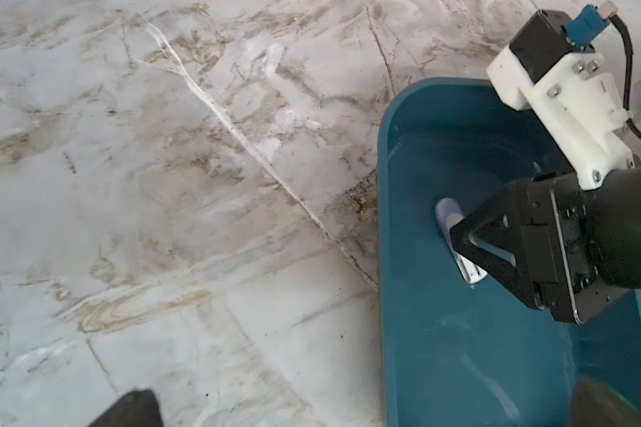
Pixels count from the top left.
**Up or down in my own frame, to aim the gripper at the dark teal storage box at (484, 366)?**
Down

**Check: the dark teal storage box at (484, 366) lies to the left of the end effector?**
Nope

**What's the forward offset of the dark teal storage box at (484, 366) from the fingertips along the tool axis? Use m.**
~0.143m

